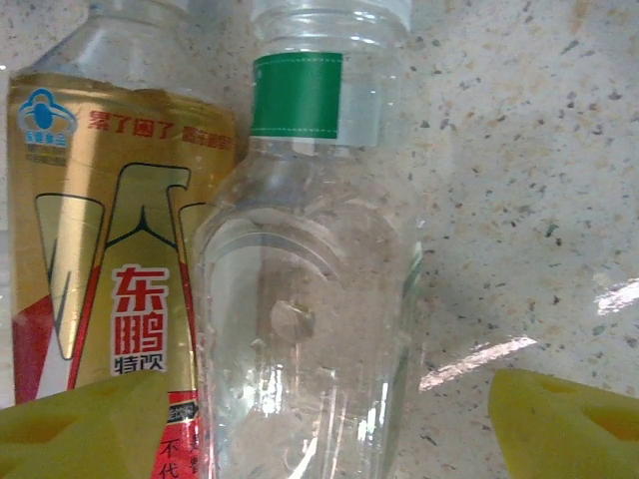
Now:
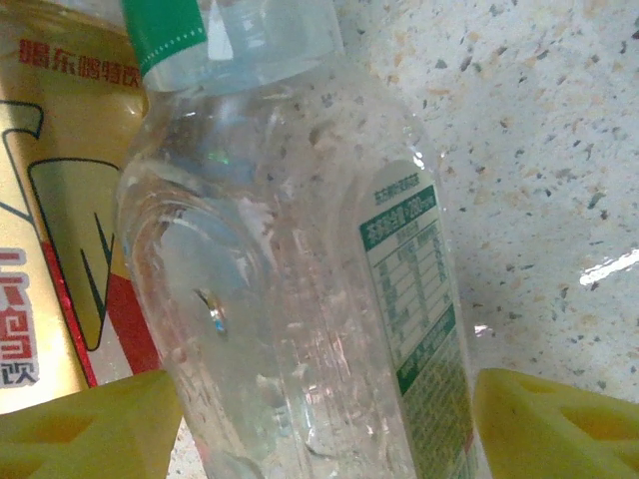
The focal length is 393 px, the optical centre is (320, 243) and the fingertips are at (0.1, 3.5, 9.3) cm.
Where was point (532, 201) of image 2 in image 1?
[501, 230]
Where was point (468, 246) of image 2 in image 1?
[452, 268]
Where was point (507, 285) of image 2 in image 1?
[485, 300]
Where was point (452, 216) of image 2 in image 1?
[439, 242]
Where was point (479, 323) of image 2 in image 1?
[463, 333]
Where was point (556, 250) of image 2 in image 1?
[523, 271]
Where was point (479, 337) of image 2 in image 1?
[463, 345]
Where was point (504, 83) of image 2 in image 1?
[474, 139]
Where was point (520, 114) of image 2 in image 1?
[487, 163]
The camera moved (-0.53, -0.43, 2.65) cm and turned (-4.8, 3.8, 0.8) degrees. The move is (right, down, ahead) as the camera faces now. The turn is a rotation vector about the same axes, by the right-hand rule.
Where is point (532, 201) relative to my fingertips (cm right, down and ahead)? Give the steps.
Same point in image 1: (501, 230)
Lens distortion: small
Corrected for the turn = (501, 230) rotated by (4.8, -3.8, -0.8) degrees = (471, 195)
Shift in x = 471 − 532 = -61 px
Pixels from centre = 471 − 320 = 151 px
Depth = (focal length × move right − pixels from centre × move ahead) ÷ shift = (393 × (-0.53) − 151 × 2.65) ÷ (-61) = (-208.29 − 400.15) ÷ (-61) = -608.44 ÷ (-61) = 10.0 cm
Right of the camera = (x − centre x) × depth ÷ focal length = (532 − 320) × 10.0 ÷ 393 = 5.4 cm
Down from the camera = (y − centre y) × depth ÷ focal length = (201 − 243) × 10.0 ÷ 393 = -1.1 cm
From the fingertips = (right, down, depth) − fingertips = (5.4, -1.1, 10.0) − (0.1, 3.5, 9.3) = (5.3, -4.6, 0.7) cm
If I closed now, would that point be between the fingertips? no
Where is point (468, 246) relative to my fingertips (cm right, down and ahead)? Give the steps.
Same point in image 1: (452, 268)
Lens distortion: small
Corrected for the turn = (452, 268) rotated by (4.8, -3.8, -0.8) degrees = (423, 233)
Shift in x = 423 − 468 = -45 px
Pixels from centre = 423 − 320 = 103 px
Depth = (focal length × move right − pixels from centre × move ahead) ÷ shift = (393 × (-0.53) − 103 × 2.65) ÷ (-45) = (-208.29 − 272.95) ÷ (-45) = -481.24 ÷ (-45) = 10.7 cm
Right of the camera = (x − centre x) × depth ÷ focal length = (468 − 320) × 10.7 ÷ 393 = 4.0 cm
Down from the camera = (y − centre y) × depth ÷ focal length = (246 − 243) × 10.7 ÷ 393 = 0.1 cm
From the fingertips = (right, down, depth) − fingertips = (4.0, 0.1, 10.7) − (0.1, 3.5, 9.3) = (3.9, -3.4, 1.4) cm
If I closed now, would that point be between the fingertips? no
